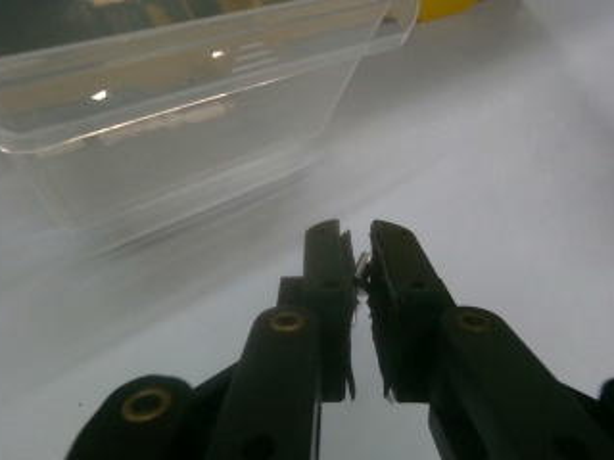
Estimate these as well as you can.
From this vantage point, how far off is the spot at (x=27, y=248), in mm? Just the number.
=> 163
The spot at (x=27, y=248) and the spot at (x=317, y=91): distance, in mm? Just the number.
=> 160
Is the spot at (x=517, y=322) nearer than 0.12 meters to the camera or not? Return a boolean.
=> false
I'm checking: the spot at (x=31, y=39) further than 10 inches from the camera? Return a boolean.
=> false
